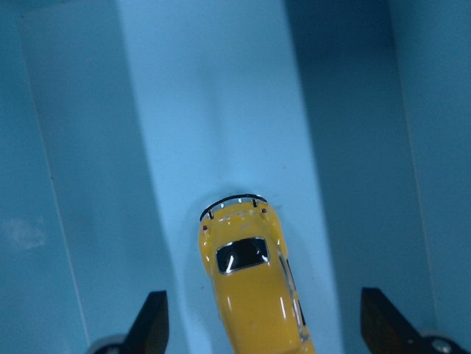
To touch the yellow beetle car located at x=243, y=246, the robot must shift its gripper 9 millimetres to the left, 21 millimetres up and 15 millimetres forward.
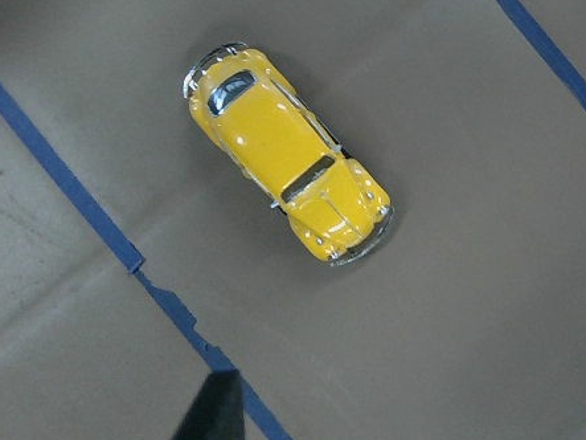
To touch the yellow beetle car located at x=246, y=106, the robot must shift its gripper 74 millimetres to the left, 68 millimetres up and 136 millimetres forward.
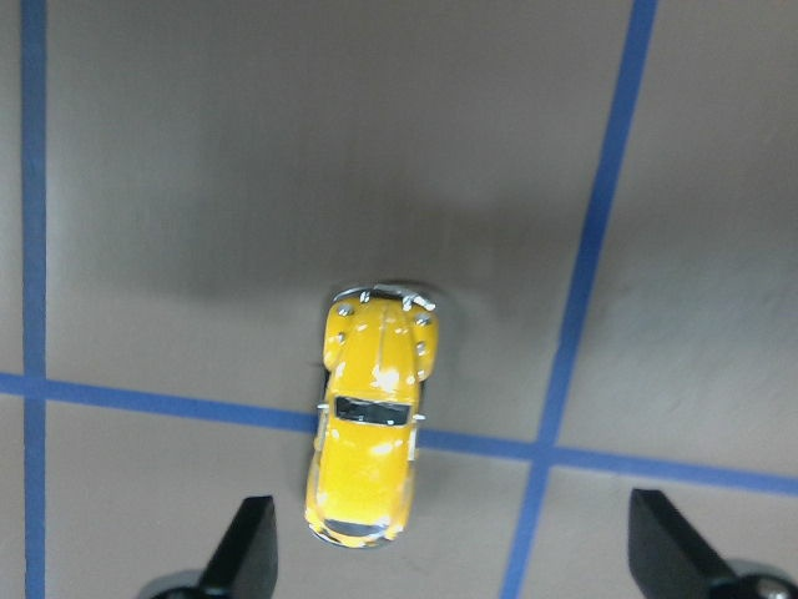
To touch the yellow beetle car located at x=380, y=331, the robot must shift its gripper 21 millimetres to the left, 38 millimetres up and 71 millimetres forward.
